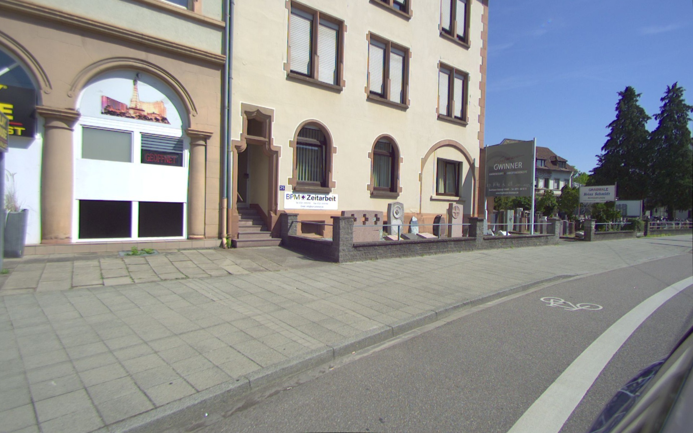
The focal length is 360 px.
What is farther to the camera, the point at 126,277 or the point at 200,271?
the point at 200,271

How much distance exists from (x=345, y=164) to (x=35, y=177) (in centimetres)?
802

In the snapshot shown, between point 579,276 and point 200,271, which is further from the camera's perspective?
point 579,276

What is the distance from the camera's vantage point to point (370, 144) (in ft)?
44.4

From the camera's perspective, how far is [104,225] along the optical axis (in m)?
8.62

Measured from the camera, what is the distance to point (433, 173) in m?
15.7

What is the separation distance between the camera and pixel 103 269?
6.50 m

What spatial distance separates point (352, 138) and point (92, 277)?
8413 mm

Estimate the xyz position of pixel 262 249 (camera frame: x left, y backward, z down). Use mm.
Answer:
(2071, -9414, 944)

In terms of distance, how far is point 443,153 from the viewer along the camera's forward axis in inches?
596

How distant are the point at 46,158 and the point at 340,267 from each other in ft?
21.8

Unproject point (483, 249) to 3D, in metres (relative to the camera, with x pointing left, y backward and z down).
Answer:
(-4.64, -11.73, 1.16)

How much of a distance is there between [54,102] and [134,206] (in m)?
2.60

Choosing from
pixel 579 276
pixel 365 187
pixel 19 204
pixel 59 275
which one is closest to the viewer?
pixel 59 275

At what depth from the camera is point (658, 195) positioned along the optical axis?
127ft

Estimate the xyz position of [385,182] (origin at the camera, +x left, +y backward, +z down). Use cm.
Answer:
(-161, -1335, -109)

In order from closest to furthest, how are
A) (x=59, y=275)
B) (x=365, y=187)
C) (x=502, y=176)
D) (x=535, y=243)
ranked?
(x=59, y=275)
(x=365, y=187)
(x=535, y=243)
(x=502, y=176)

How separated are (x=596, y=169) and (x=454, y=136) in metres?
41.8

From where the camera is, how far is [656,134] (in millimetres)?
40853

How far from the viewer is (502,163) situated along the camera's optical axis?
15.6 metres

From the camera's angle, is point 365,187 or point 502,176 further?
point 502,176

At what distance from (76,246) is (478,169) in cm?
1499

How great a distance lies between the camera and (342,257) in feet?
27.4
